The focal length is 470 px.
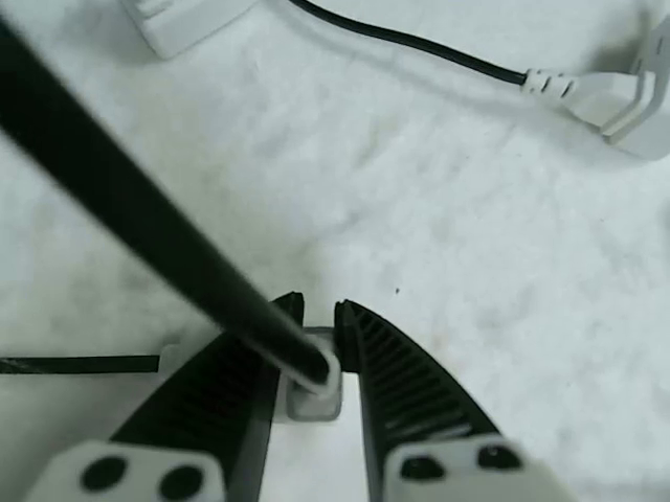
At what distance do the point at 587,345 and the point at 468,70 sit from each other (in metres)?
0.109

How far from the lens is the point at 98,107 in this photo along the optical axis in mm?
180

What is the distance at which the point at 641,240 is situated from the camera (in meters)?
0.169

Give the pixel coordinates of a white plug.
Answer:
(312,386)

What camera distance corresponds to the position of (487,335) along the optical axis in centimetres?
16.0

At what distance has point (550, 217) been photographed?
0.559 feet

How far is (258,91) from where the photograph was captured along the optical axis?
7.16 inches

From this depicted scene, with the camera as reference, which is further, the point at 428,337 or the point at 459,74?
the point at 459,74

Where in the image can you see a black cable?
(137, 209)

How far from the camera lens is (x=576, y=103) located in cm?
16.5

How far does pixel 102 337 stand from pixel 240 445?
99 mm

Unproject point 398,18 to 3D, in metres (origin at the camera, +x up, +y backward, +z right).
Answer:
(0.090, -0.190, 0.027)

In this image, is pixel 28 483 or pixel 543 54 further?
pixel 543 54

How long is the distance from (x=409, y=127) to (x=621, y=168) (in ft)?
0.258

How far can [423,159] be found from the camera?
0.175 meters

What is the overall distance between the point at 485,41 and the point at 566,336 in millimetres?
115

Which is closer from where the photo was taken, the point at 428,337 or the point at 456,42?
the point at 428,337

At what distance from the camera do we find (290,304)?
0.128 metres

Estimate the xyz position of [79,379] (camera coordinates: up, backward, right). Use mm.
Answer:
(-44, -156, -82)
